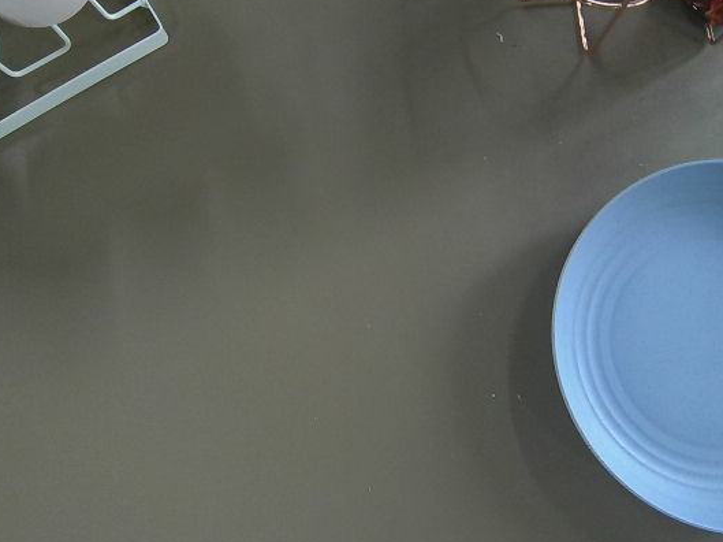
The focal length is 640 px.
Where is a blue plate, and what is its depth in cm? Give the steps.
Pixel: (682, 307)
Edge pixels: (681, 164), (681, 519)
Size in the image = 519 - 164 = 355 px
Actual size ~ 21.4 cm
Distance from the camera = focal length * actual size / size in the image = 640 * 21.4 / 355 = 38.6 cm
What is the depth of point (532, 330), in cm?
40.8
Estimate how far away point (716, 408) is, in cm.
40.1
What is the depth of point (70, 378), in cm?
39.6
